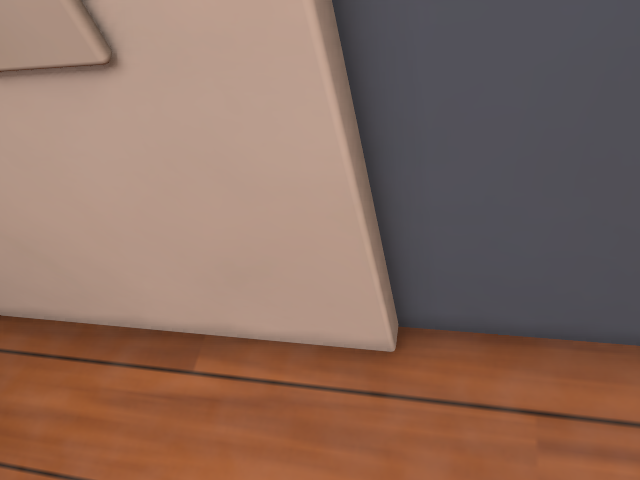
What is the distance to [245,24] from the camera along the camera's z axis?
0.267 metres

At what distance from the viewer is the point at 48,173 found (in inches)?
16.24

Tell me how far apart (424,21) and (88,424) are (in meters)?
0.559

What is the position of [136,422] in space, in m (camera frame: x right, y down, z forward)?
(-0.205, 0.204, 0.594)

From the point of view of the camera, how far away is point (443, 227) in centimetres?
42.8

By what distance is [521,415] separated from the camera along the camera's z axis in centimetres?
51.3

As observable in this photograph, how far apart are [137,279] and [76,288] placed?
0.328ft

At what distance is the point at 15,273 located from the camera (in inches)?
23.25

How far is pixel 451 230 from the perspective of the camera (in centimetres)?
43.0

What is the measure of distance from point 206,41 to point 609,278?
369 millimetres

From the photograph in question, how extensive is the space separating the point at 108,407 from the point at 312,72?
495 mm

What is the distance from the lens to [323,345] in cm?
59.6

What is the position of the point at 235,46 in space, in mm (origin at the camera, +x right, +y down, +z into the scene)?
(-44, -102, 279)

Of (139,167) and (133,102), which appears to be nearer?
(133,102)

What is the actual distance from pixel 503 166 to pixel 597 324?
0.243 meters

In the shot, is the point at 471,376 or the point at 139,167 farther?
the point at 471,376

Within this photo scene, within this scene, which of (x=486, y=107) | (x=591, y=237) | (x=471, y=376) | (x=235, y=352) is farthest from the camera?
(x=235, y=352)

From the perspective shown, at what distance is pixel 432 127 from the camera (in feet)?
1.126

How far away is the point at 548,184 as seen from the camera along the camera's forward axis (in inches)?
14.41

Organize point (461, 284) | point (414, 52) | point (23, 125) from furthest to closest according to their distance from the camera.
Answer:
point (461, 284) > point (23, 125) > point (414, 52)

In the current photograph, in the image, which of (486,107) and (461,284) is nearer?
(486,107)

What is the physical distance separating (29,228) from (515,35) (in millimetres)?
442

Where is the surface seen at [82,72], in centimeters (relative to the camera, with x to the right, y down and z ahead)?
(-14.1, -10.0, 31.6)
